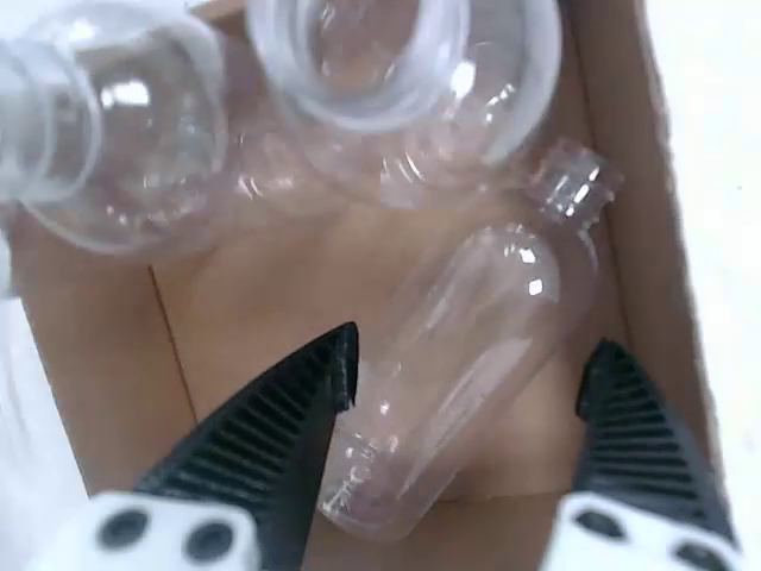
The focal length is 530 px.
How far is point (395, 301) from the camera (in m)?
0.174
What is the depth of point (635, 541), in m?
0.072
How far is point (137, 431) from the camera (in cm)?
16.6
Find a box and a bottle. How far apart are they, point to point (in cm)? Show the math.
Box: at (146, 347), depth ≈ 17.8 cm
Bottle: at (400, 434), depth ≈ 17.6 cm
Difference across the image ≈ 8.9 cm
Depth difference = 17.8 - 17.6 = 0.2 cm
Distance = sqrt(difference across the image^2 + depth difference^2) = sqrt(8.9^2 + 0.2^2) = 8.9 cm
